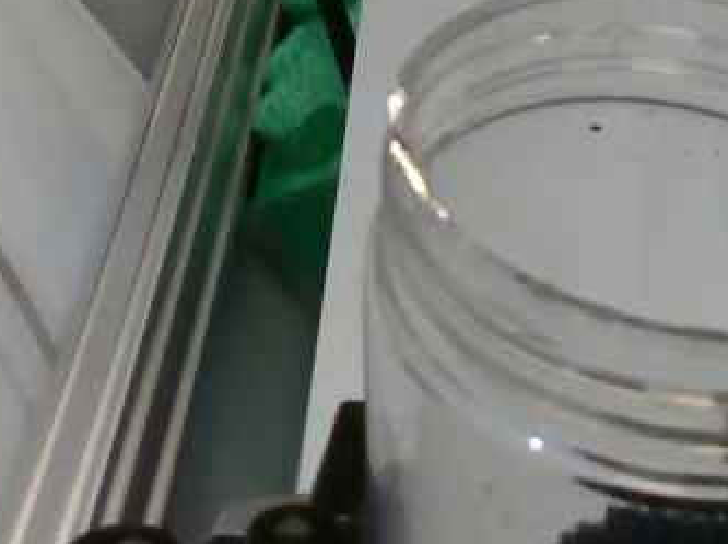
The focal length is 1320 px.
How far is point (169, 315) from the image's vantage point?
73.5 cm

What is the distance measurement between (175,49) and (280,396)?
266 millimetres

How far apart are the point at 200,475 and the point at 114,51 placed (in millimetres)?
307

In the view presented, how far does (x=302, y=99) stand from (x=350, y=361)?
0.33 m

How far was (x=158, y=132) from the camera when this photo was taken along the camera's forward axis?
862mm

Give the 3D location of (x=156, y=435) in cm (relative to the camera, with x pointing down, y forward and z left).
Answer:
(8.6, 69.0, 10.8)

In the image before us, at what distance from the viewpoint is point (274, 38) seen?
987mm

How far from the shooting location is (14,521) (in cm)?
65.5

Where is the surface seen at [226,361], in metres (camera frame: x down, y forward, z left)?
(0.063, 0.924, 0.097)

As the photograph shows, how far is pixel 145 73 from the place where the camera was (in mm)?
947

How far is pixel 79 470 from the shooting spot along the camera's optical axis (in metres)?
0.65

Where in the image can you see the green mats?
(313,79)

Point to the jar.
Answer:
[667, 341]

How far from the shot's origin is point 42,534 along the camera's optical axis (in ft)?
2.08

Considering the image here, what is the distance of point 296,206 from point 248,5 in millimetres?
178

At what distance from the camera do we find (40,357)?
29.41 inches

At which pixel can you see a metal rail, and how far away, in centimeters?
(154, 365), 70.7 centimeters
